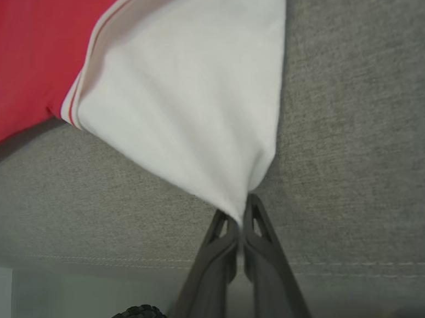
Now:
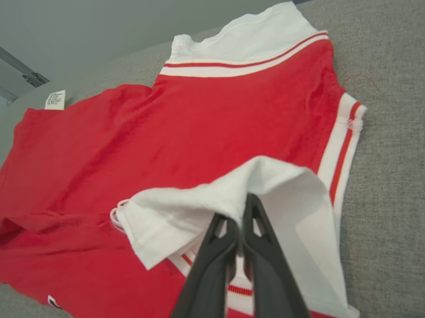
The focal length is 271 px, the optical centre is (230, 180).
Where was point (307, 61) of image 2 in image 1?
out of view
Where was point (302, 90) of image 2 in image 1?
out of view
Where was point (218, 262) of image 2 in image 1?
on the gripper
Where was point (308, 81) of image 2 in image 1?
out of view
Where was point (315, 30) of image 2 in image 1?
out of view
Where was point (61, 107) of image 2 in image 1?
out of view
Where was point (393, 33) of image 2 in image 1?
out of view
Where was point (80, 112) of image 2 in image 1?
out of view
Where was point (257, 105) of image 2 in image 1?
out of view
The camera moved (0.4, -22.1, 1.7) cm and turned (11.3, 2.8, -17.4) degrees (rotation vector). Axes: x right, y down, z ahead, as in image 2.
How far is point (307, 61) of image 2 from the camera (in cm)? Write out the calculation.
Same point in image 1: out of view, so can't triangulate
Estimated depth ≈ 18.4 cm
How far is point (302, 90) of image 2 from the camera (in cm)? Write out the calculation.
Same point in image 1: out of view, so can't triangulate
Estimated depth ≈ 17.8 cm
